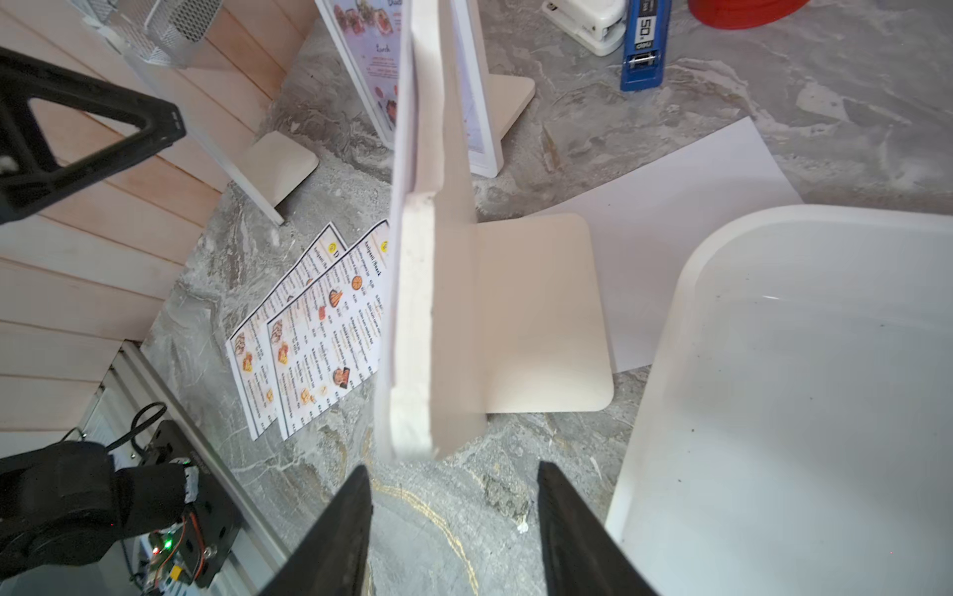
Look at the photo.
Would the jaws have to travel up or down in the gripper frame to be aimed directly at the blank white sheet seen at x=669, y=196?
Up.

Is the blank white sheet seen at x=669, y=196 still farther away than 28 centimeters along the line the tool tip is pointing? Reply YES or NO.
NO.

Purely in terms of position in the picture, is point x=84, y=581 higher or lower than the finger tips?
Lower.

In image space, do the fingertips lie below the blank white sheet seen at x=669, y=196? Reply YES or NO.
YES.

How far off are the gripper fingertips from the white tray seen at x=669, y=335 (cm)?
13.7 centimeters.

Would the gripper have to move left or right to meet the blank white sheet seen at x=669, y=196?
Right.

